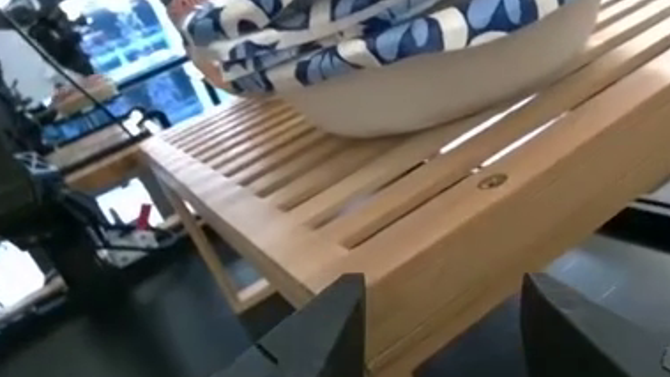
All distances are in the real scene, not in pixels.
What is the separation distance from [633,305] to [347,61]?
11.13 inches

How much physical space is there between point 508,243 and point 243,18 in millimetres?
115

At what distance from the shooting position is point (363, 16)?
17.9 centimetres

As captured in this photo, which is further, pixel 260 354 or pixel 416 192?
pixel 416 192

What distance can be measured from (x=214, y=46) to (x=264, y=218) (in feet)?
0.221

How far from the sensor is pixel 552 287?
9.4 cm

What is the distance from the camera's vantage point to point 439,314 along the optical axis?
142mm

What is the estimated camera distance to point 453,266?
0.141 meters

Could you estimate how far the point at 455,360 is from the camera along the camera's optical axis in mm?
334

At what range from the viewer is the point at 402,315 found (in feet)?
0.449

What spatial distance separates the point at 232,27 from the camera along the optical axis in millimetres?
204

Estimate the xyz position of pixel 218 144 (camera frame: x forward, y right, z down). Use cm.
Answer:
(34.0, -6.5, -2.5)

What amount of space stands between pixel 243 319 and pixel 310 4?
40.7 centimetres

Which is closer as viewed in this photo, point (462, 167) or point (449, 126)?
point (462, 167)

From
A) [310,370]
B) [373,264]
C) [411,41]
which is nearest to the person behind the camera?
[310,370]

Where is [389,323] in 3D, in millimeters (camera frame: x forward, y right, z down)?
(136, 13, 32)

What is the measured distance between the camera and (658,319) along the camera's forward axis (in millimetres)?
333

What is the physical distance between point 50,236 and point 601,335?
74.6 cm

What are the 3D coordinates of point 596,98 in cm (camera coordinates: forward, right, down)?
(17.7, 8.4, -2.9)

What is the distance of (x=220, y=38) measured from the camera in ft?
0.707

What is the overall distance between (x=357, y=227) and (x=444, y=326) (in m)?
0.037

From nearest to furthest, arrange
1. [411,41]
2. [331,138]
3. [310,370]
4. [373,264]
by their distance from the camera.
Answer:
[310,370], [373,264], [411,41], [331,138]

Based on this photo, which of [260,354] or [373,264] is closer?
[260,354]
